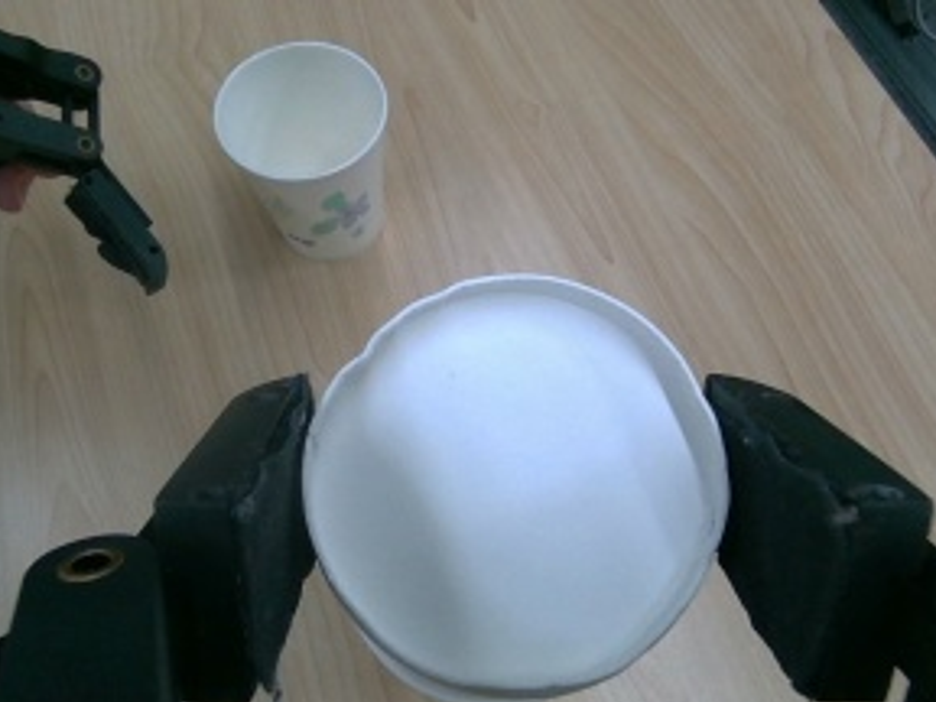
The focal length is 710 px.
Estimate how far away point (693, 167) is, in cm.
37.5
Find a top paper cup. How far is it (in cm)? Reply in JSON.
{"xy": [515, 482], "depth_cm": 8.4}
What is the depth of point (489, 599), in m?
0.080
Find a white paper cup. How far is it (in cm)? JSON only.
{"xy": [300, 108], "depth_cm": 32.9}
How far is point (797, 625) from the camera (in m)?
0.075
